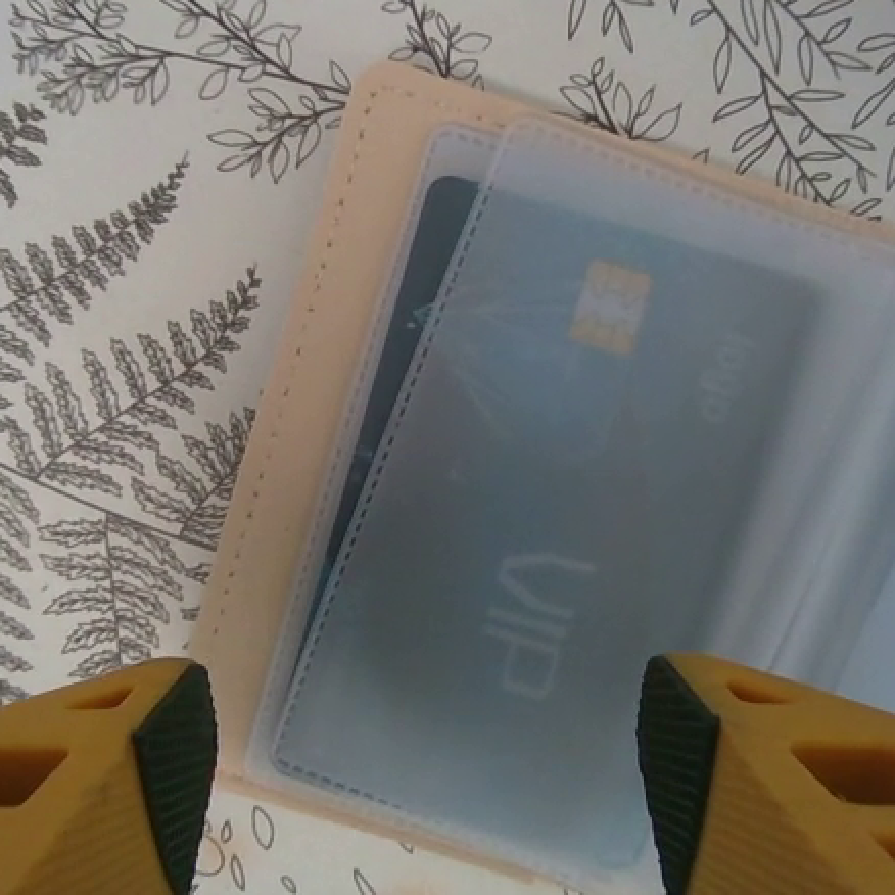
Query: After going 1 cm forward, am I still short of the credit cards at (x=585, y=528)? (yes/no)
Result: yes
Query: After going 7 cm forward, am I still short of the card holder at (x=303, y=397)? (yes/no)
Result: no
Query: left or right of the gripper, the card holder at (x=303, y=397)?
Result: left
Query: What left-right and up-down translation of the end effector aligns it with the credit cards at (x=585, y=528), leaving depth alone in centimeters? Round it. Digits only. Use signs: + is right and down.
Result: 2, -1
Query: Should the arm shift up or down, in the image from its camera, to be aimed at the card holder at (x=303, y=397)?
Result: up
